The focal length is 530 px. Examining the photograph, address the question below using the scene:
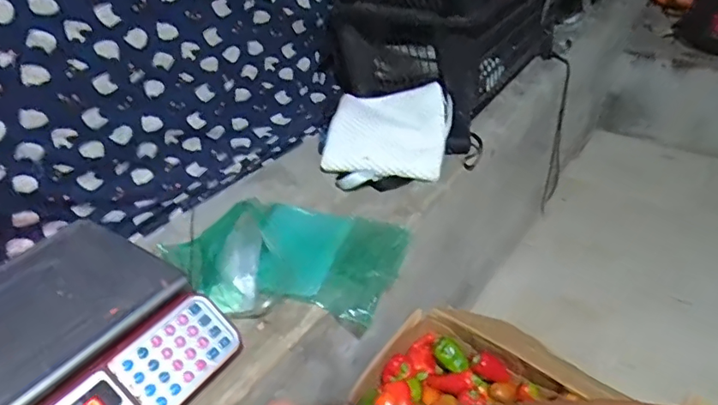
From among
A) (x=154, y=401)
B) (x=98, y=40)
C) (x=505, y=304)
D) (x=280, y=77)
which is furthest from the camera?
(x=505, y=304)

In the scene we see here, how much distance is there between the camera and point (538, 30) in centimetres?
144.0

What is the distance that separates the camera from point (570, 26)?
1.67m

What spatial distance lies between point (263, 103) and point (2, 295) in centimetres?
60.4

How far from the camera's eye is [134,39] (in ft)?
2.72

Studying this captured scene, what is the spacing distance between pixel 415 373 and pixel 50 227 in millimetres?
615

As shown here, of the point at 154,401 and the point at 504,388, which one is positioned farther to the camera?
the point at 504,388

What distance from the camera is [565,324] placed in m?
1.39

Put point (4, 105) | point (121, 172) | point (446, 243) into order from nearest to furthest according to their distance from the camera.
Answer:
point (4, 105) → point (121, 172) → point (446, 243)

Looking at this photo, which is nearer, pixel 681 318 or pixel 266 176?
pixel 266 176

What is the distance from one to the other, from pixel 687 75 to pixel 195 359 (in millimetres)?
1981

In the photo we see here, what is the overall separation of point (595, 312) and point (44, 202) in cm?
126.5

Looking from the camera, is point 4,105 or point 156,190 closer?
point 4,105

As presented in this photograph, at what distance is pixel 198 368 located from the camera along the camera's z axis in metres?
0.61

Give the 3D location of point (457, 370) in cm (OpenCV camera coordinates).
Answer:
(16.2, 27.4, 86.5)

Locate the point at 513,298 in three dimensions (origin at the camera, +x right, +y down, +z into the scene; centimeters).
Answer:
(40.1, 24.8, 137.1)

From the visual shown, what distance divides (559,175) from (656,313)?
49.6 cm

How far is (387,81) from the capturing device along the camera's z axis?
1.14 metres

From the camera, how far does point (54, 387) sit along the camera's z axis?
1.801 feet

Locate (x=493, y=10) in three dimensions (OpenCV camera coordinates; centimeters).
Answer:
(27.4, -38.8, 107.3)

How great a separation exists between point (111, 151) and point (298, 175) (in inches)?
12.85

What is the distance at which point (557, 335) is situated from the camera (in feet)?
4.59

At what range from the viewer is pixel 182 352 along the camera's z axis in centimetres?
61.0
